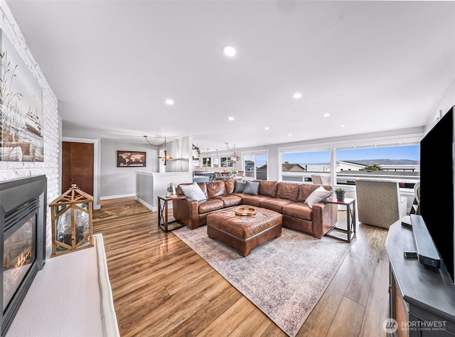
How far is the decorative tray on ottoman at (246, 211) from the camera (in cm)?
283.6
